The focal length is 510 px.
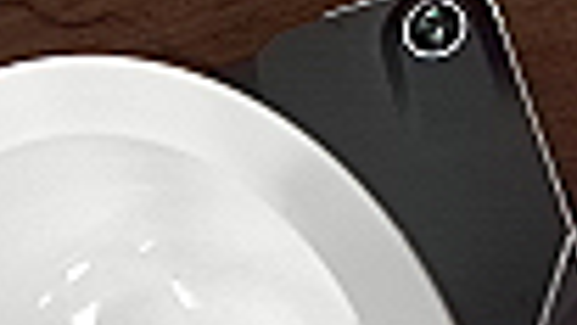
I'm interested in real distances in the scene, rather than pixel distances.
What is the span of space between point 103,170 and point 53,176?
0.016 meters

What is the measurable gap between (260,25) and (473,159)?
1.534ft

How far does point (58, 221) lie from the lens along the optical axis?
0.541 ft

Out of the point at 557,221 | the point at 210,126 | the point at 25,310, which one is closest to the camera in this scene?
the point at 210,126

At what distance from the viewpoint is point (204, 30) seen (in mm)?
818

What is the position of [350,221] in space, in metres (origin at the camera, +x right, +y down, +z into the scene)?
(0.016, 0.015, 0.130)

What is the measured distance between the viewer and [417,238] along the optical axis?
41.8 centimetres

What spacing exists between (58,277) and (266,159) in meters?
0.086

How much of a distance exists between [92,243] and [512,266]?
331 millimetres

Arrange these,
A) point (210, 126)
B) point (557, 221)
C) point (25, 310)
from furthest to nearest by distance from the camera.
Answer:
point (557, 221), point (25, 310), point (210, 126)

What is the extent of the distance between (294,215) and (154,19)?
789 mm

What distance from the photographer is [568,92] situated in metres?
0.616

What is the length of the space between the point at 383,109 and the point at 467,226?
0.407 ft

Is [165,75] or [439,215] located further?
[439,215]

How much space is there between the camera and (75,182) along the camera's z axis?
0.521ft

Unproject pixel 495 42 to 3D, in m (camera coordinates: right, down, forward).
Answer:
(0.175, -0.102, 0.418)

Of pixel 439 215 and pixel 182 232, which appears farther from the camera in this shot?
pixel 439 215

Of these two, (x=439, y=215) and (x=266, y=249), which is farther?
(x=439, y=215)

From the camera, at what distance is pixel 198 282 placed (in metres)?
0.166

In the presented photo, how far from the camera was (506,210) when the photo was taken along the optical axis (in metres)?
0.398

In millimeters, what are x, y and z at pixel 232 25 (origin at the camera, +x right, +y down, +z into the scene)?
(-87, -217, 800)

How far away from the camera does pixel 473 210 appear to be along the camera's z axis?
0.407 m

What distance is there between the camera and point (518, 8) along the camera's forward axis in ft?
2.057
